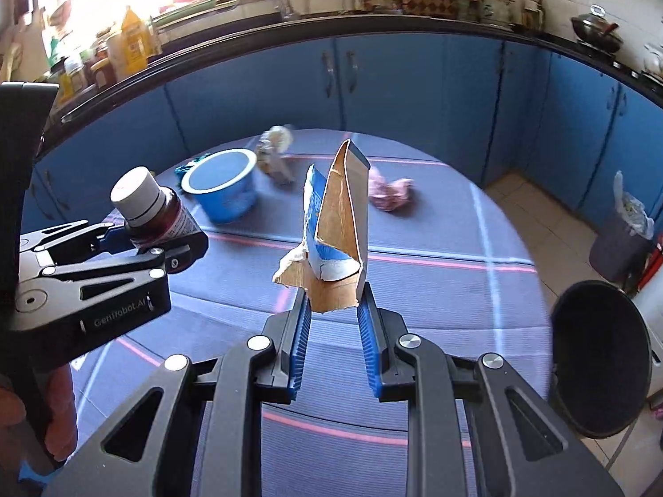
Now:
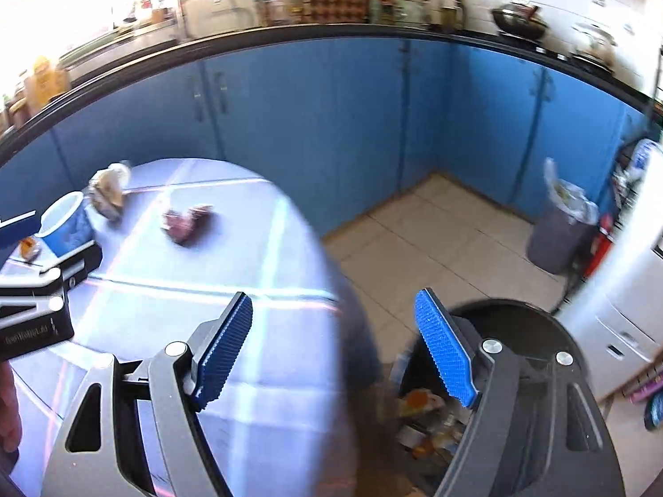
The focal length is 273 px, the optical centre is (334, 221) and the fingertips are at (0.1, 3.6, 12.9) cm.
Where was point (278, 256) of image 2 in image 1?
[490, 230]
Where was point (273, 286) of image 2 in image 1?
[494, 254]
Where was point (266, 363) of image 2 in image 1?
[507, 311]
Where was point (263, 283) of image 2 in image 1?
[486, 251]
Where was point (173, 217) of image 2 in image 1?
[390, 187]
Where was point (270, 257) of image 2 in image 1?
[484, 231]
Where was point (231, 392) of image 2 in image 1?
[488, 335]
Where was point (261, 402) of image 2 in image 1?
[509, 339]
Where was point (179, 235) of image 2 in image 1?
[394, 205]
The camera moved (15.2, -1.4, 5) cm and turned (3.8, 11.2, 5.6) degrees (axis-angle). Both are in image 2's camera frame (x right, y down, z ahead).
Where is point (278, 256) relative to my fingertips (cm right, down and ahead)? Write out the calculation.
Same point in image 1: (490, 230)
Lens distortion: too large to triangulate
Depth ≈ 21.5 cm
Right of the camera = (x − centre x) × depth ÷ focal length = (278 − 334) × 21.5 ÷ 273 = -4.4 cm
Down from the camera = (y − centre y) × depth ÷ focal length = (256 − 221) × 21.5 ÷ 273 = 2.8 cm
From the fingertips = (right, down, depth) − fingertips = (-4.4, 2.8, 21.5) − (0.1, 3.6, 12.9) = (-4.5, -0.8, 8.6) cm
Would the fingertips close on that exact spot? no
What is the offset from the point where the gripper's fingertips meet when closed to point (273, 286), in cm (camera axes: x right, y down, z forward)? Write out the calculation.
Same point in image 1: (494, 254)
Lens distortion: too large to triangulate
Depth ≈ 19.2 cm
Right of the camera ≈ -4.4 cm
Down from the camera ≈ 4.8 cm
From the fingertips = (right, down, depth) − fingertips = (-4.4, 4.8, 19.2) − (0.1, 3.6, 12.9) = (-4.5, 1.2, 6.3) cm
Would the fingertips close on that exact spot? no
